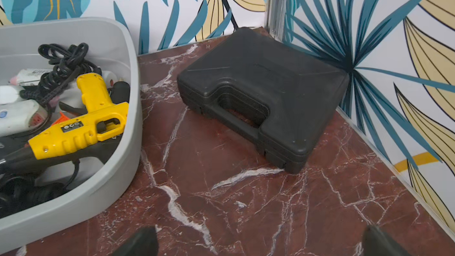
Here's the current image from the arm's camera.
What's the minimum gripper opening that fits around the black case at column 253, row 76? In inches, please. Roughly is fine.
That'd be about 9 inches.
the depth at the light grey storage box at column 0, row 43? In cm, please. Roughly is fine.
35 centimeters from the camera.
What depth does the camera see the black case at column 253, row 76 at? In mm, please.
I'd say 345 millimeters.
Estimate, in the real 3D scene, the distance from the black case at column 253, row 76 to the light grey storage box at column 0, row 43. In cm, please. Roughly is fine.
I'd say 42 centimeters.
